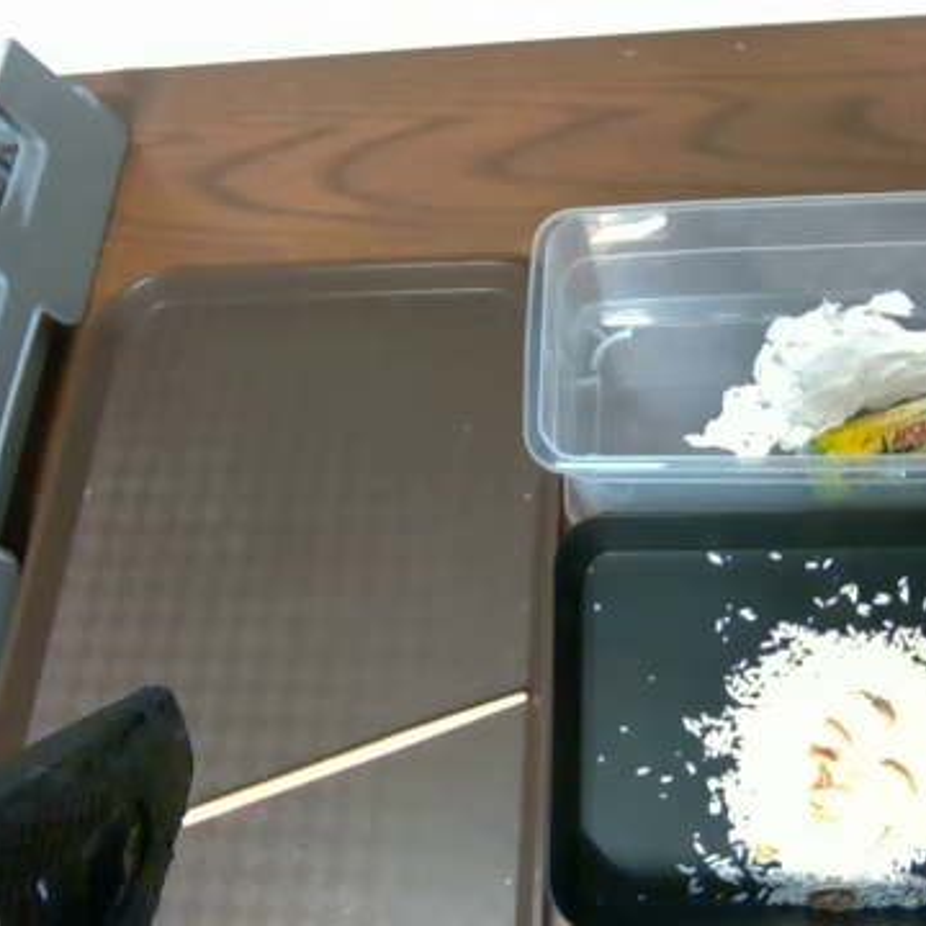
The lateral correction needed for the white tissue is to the right.
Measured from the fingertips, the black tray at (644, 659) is 335 millimeters away.
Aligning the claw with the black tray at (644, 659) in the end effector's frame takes 26 millimeters right and 196 millimeters down.
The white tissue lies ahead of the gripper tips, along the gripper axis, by 349 millimeters.
